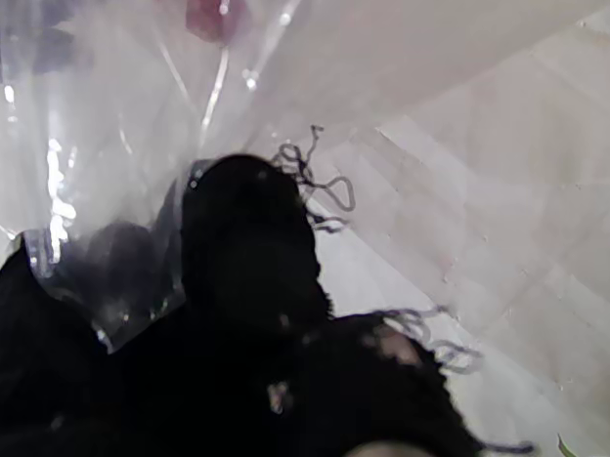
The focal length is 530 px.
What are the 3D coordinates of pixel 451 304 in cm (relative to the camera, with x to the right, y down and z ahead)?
(11.0, 5.9, 46.3)

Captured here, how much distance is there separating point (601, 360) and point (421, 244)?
0.482 ft

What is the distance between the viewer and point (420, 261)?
1.521ft

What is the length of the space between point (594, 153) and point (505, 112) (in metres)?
0.066

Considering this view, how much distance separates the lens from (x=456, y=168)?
0.456 metres

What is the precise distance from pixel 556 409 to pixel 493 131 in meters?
0.215

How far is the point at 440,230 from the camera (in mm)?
460

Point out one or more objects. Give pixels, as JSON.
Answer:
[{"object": "pinched plastic bag", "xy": [164, 36]}]

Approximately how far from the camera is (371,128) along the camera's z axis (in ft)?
1.509

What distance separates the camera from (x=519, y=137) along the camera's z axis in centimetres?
44.9

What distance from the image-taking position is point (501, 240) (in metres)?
0.455

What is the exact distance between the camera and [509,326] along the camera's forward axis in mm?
458

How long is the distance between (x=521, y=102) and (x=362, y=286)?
0.611ft

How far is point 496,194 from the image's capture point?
0.453 m

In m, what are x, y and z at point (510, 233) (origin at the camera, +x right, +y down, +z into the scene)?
(0.151, 0.003, 0.454)
